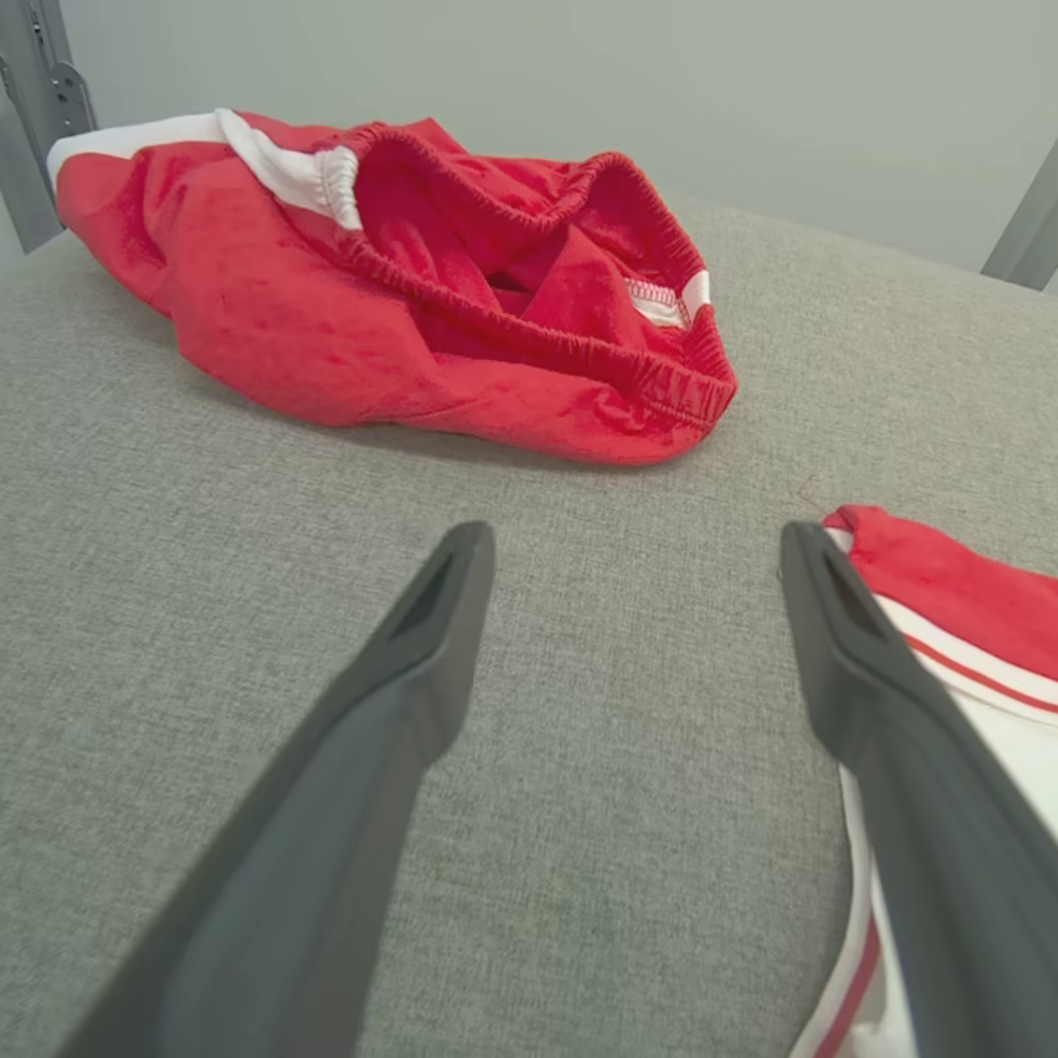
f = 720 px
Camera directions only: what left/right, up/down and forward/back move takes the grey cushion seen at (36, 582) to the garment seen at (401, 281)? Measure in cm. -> 8.5 right, then 9.2 up, then 4.3 forward
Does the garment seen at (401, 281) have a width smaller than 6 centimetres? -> no
